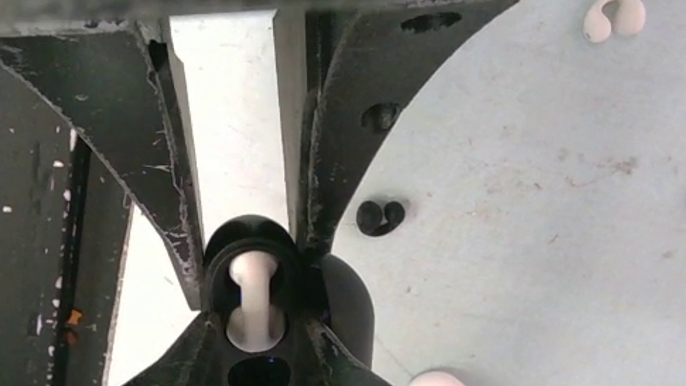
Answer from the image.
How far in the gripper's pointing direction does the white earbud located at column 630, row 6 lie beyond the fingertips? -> Moving straight along its axis, the tool tip reaches the level of the white earbud located at column 630, row 6 after 20 cm.
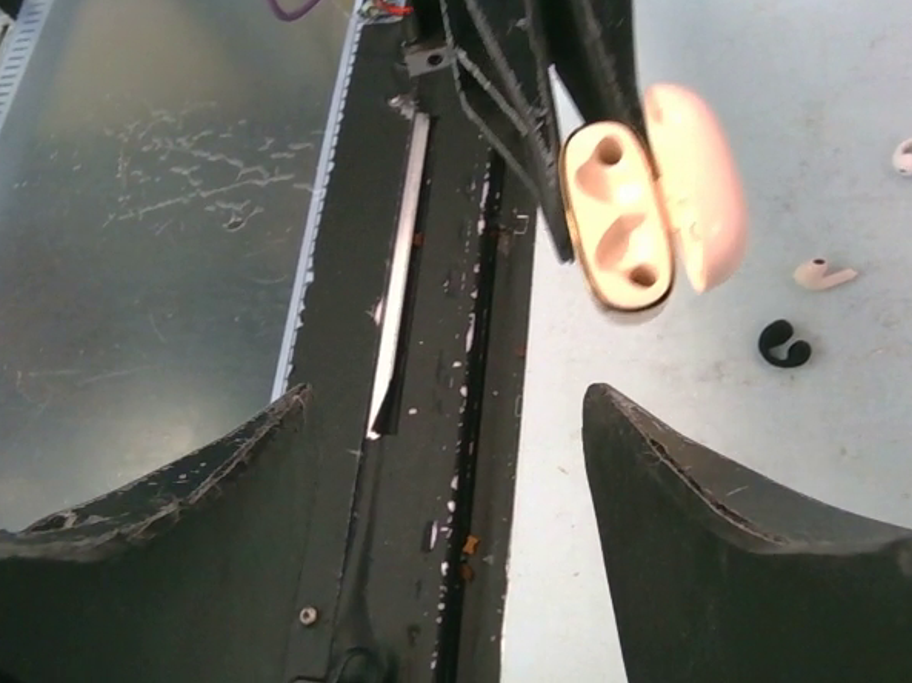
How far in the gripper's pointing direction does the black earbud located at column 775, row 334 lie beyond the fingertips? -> Moving straight along its axis, the tool tip reaches the level of the black earbud located at column 775, row 334 after 14 cm.
